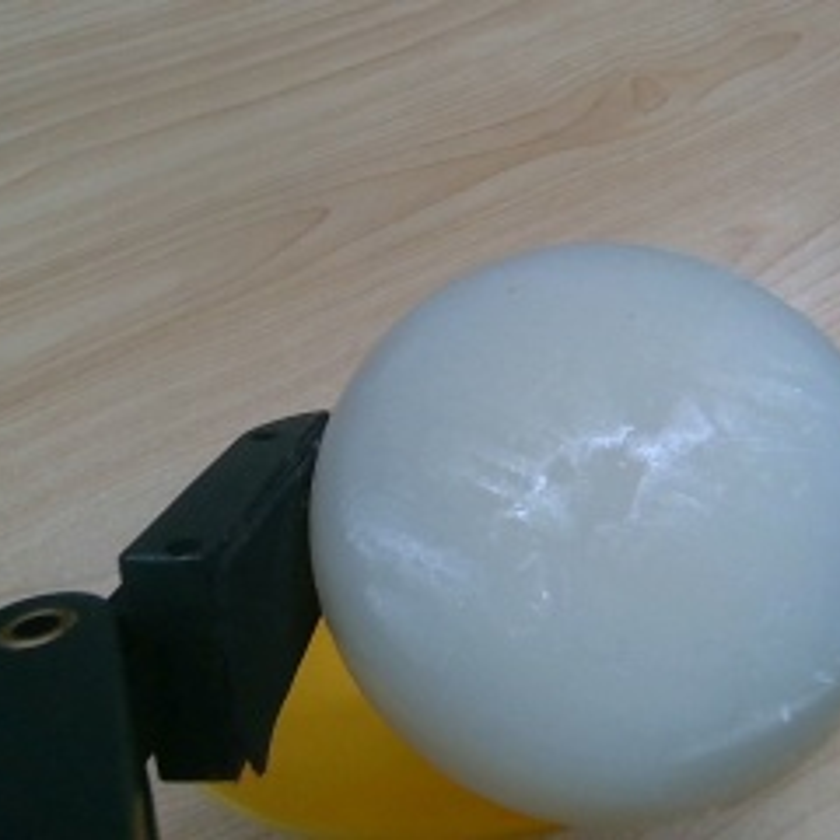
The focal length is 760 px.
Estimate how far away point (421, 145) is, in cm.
22.5
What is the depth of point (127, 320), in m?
0.20
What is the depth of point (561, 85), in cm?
23.6
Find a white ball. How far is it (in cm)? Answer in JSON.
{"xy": [614, 516], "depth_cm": 7.4}
